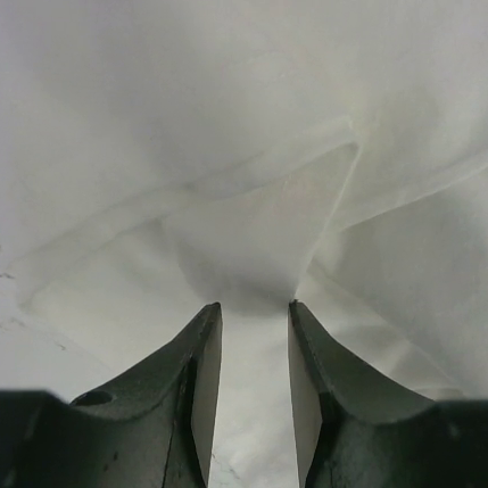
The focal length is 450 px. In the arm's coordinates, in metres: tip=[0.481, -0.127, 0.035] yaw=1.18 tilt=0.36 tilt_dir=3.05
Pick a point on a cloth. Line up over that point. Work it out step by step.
Cloth: pixel (118, 156)
Going straight down, the gripper lands at: (258, 283)
Error right in the picture ~ -0.044 m
Error up in the picture ~ 0.047 m
Picture right, in the arm's axes = (cos(yaw), sin(yaw)) = (cos(1.18), sin(1.18)) = (0.381, 0.925)
Picture up, in the arm's axes = (-sin(yaw), cos(yaw)) = (-0.925, 0.381)
Move = error right * picture right + error up * picture up = -0.044 * (0.381, 0.925) + 0.047 * (-0.925, 0.381) = (-0.060, -0.023) m
Goal = tip + move = (0.481, -0.127) + (-0.060, -0.023) = (0.421, -0.150) m
Length of the move = sqrt((-0.060)**2 + (-0.023)**2) = 0.064 m
Lined up already (within 0.02 m)? 0.064 >= 0.02, so no
